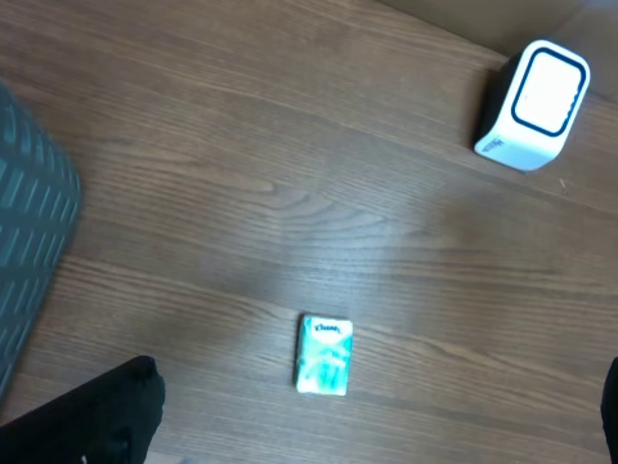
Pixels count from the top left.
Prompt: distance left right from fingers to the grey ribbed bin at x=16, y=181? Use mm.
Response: 208mm to the left or so.

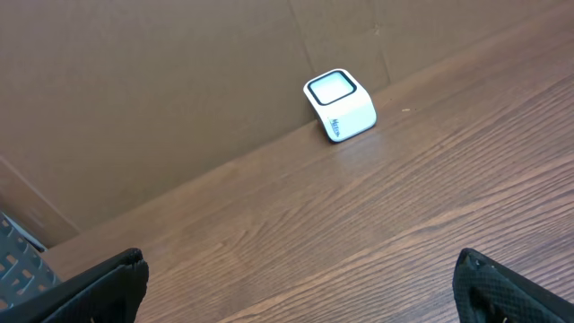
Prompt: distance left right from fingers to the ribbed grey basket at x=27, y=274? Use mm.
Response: 258mm to the left or so.

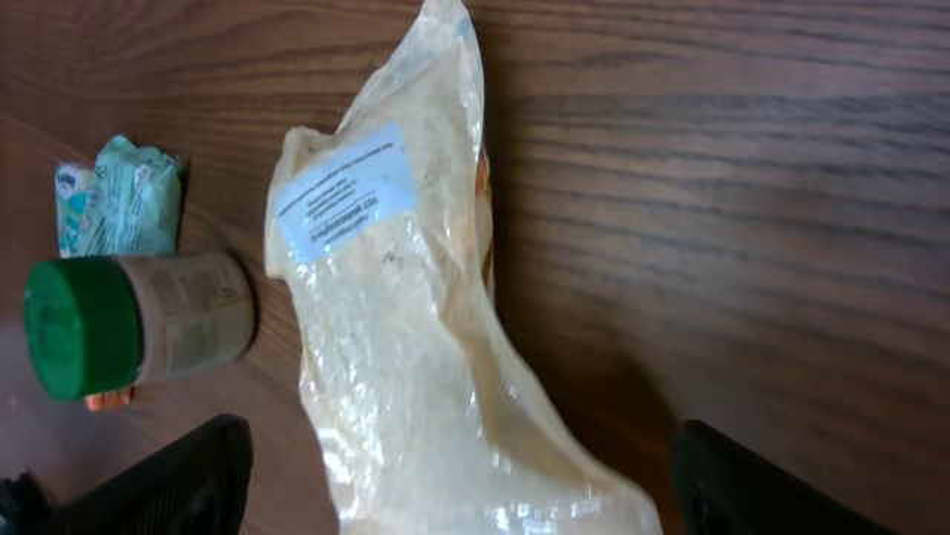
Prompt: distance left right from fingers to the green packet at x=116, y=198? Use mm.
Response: 227mm to the left or so.

